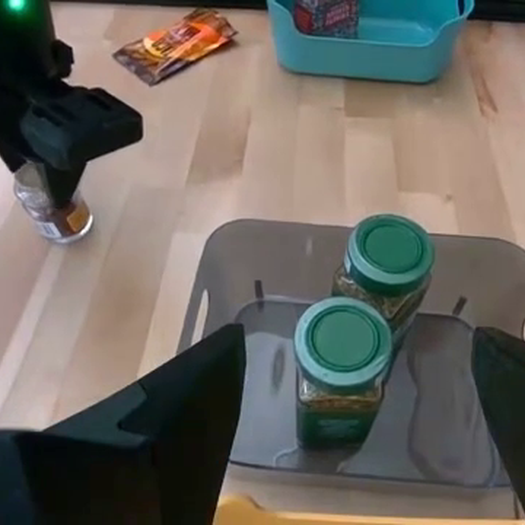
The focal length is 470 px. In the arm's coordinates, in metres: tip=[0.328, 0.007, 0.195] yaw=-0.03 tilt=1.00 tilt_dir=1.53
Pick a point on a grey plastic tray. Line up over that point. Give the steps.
Grey plastic tray: pixel (448, 401)
Spot straight below the gripper: (319, 514)
Offset right in the picture ≈ 0.086 m
Offset up in the picture ≈ 0.068 m
Picture right, in the arm's axes = (cos(yaw), sin(yaw)) = (cos(-0.03), sin(-0.03)) = (1.000, -0.030)
Picture up, in the arm's axes = (-sin(yaw), cos(yaw)) = (0.030, 1.000)
Move = offset right × picture right + offset up × picture up = 0.086 × (1.000, -0.030) + 0.068 × (0.030, 1.000) = (0.088, 0.065) m
Target = tip + move = (0.328, 0.007) + (0.088, 0.065) = (0.416, 0.072) m
Length of the move = √(0.088² + 0.065²) = 0.109 m
Lined up before moving (within 0.02 m)? 0.109 ≥ 0.02, so no
